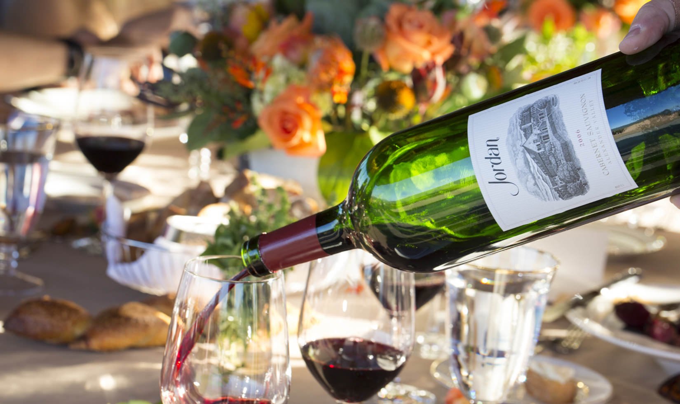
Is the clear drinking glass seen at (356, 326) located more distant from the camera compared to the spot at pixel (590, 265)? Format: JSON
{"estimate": false}
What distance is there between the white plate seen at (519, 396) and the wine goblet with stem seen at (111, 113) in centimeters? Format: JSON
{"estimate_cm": 60.3}
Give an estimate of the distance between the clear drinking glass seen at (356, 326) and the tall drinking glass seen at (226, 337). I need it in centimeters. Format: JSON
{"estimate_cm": 14.4}
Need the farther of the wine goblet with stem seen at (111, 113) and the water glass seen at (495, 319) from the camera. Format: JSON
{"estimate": "wine goblet with stem"}
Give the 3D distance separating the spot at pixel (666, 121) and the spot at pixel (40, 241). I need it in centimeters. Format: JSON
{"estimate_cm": 74.4}
